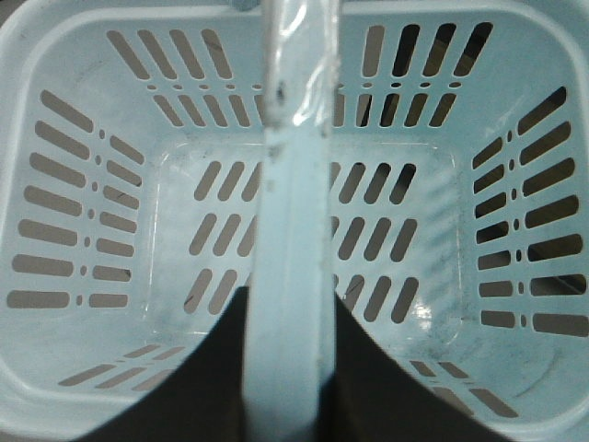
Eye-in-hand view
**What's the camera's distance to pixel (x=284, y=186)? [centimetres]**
8.7

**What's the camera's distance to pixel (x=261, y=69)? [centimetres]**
26.7

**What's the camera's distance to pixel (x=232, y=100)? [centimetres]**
30.4

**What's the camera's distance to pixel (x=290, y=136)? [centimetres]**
9.0

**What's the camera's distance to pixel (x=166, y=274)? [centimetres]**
33.2

